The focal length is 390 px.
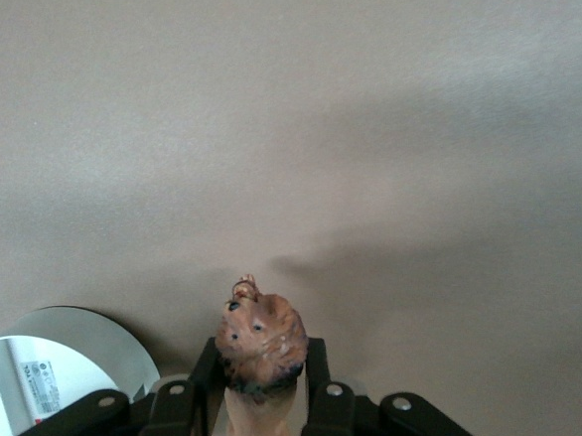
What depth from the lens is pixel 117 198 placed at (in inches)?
8.63

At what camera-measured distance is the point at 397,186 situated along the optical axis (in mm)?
207

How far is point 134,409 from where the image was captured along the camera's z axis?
0.113 metres

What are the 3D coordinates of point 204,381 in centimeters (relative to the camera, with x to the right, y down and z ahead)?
(-2.9, 5.4, 12.4)

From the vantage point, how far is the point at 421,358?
226 millimetres

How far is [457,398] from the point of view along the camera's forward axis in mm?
229

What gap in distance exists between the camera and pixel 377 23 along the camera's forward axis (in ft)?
0.632

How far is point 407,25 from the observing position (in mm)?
192

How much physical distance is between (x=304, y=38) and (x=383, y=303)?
15.0cm

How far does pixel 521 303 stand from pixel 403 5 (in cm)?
17.2

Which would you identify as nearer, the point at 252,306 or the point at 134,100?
the point at 252,306

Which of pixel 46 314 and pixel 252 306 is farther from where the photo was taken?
pixel 46 314

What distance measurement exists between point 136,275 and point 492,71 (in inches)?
8.80

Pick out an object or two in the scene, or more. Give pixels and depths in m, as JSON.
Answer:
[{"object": "lion statue", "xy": [261, 337], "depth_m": 0.123}, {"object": "label", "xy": [42, 387], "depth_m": 0.210}]

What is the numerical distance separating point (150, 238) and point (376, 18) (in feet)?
0.555

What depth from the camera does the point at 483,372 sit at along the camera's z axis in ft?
0.738

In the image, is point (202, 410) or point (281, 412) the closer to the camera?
point (202, 410)

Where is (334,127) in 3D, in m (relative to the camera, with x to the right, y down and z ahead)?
(0.023, -0.047, 0.204)
